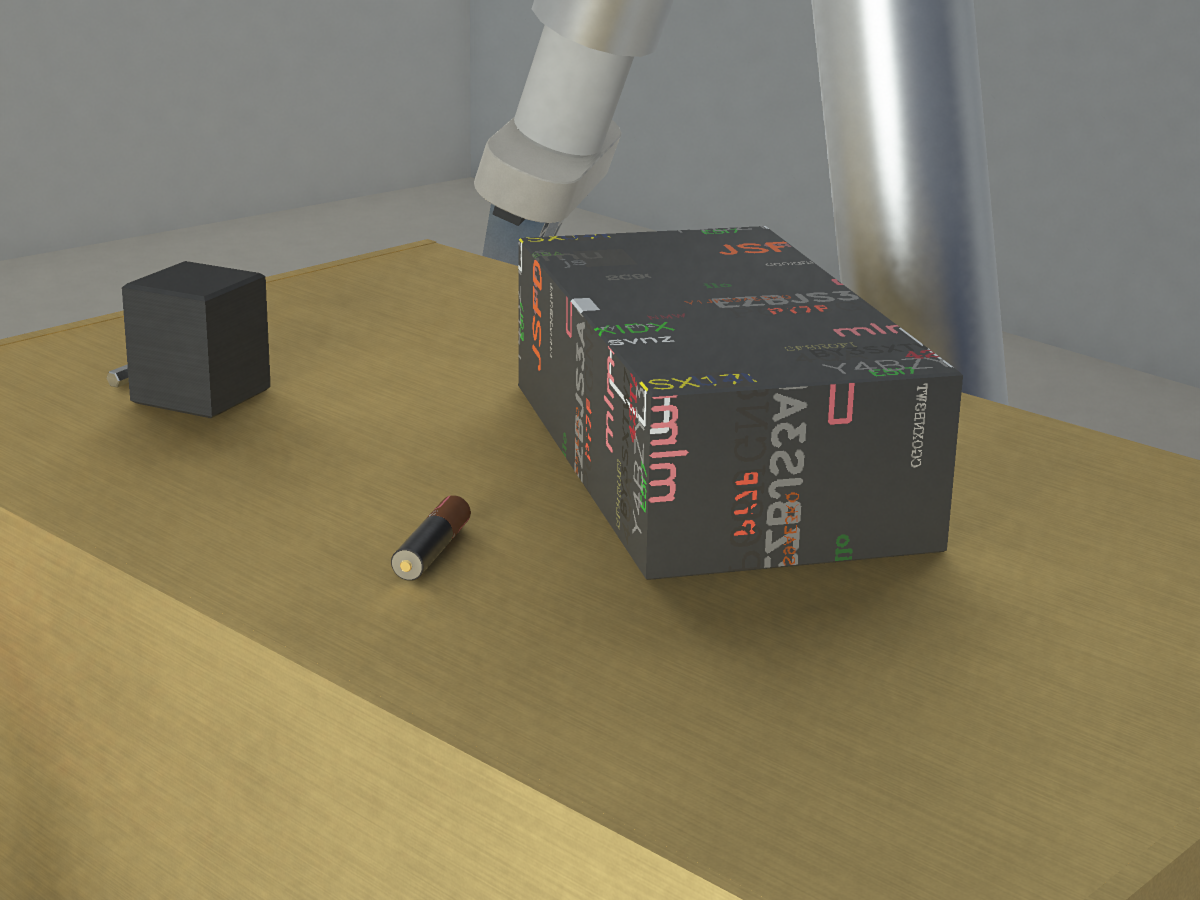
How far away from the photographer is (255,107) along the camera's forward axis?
4.57 metres

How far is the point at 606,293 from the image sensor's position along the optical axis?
0.65 m

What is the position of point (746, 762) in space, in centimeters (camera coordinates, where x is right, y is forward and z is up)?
(3.7, 47.6, -7.8)

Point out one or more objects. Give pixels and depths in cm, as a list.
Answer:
- box (734, 401): 56.0 cm
- battery (430, 538): 57.8 cm

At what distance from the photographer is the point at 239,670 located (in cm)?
54.3

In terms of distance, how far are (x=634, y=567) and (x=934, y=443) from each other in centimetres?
9.9

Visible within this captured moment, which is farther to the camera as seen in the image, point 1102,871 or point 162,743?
point 162,743

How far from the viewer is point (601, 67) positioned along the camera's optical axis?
3.239ft

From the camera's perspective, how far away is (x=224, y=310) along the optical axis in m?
0.69

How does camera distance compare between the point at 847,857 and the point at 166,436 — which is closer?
the point at 847,857

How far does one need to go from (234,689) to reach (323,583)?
1.68 inches

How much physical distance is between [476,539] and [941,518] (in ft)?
0.48

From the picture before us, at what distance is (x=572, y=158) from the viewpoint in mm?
1017

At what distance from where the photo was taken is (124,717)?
0.60 m

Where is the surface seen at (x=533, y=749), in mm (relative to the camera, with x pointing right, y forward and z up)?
(-17, 480, -75)

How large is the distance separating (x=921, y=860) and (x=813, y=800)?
1.32 inches

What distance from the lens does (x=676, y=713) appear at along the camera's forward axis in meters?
0.50

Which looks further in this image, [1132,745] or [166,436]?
[166,436]
